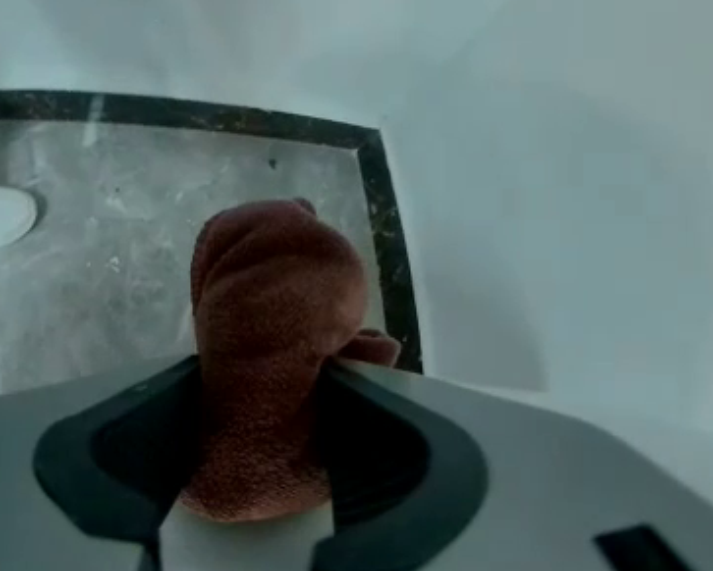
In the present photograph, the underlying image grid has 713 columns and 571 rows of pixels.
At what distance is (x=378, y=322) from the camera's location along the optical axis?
660mm

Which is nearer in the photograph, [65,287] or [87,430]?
[87,430]

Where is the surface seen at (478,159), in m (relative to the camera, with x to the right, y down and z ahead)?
(0.203, -0.189, 0.453)

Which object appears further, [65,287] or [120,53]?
[65,287]

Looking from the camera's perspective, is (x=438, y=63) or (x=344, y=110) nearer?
(x=438, y=63)

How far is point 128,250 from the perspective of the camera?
1.278 ft

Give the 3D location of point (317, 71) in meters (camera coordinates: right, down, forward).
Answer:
(-0.050, -0.368, 0.428)

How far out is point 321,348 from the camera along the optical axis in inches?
4.12

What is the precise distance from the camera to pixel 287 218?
0.102m

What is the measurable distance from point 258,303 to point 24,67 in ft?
1.826

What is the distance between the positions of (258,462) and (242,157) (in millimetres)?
564

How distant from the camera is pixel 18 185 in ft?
0.885

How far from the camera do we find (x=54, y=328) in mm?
315

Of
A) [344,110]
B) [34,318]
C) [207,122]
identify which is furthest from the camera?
[344,110]

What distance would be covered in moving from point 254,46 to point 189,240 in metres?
0.346

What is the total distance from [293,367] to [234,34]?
0.463 metres

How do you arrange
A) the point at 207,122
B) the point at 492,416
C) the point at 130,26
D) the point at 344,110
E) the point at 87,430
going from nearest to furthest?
the point at 87,430 < the point at 492,416 < the point at 130,26 < the point at 207,122 < the point at 344,110

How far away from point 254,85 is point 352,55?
0.598ft

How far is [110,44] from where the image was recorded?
0.230 m

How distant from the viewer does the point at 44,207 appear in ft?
0.990

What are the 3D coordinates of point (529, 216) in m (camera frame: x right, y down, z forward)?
(0.245, -0.084, 0.405)

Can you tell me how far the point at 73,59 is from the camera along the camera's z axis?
0.220 meters

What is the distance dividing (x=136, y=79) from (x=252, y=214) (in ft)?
1.550
